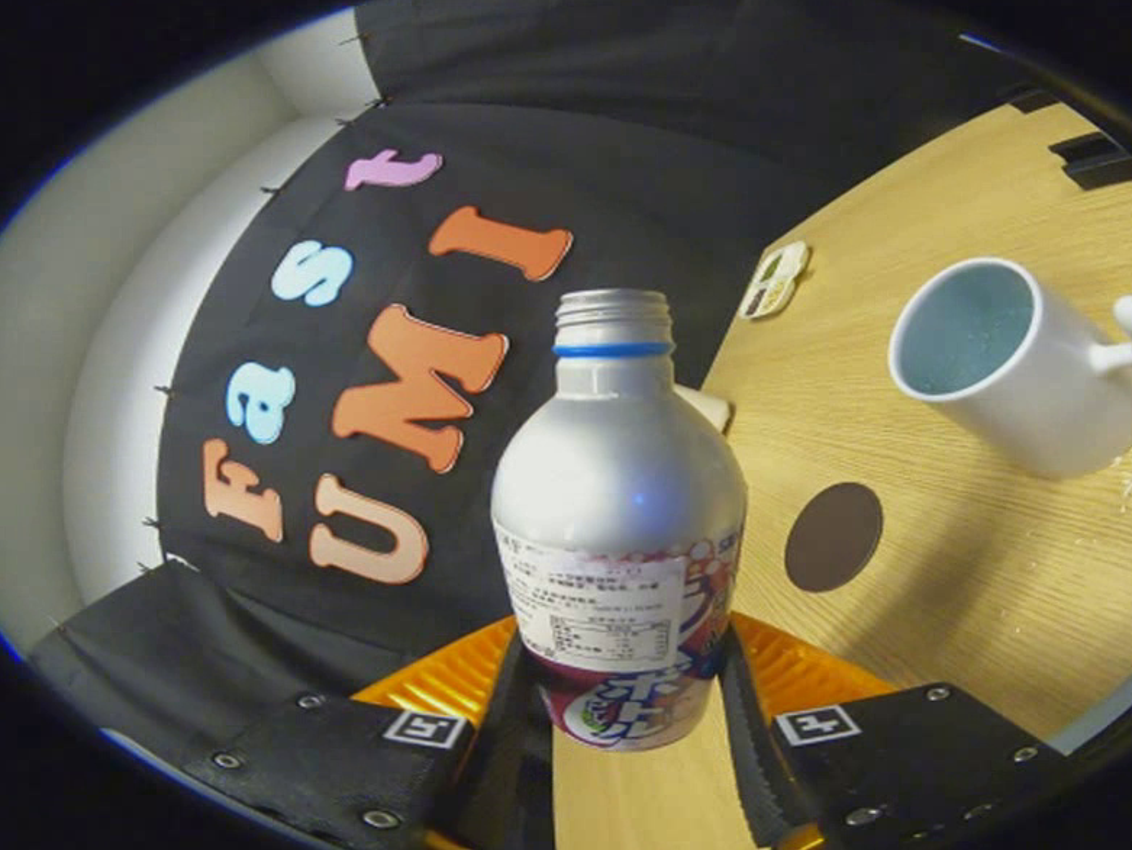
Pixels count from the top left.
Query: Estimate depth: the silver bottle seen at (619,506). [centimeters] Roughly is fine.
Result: 9 centimeters
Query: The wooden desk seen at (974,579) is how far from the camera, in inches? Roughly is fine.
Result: 5 inches
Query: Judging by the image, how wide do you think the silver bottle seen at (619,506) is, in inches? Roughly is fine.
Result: 2 inches
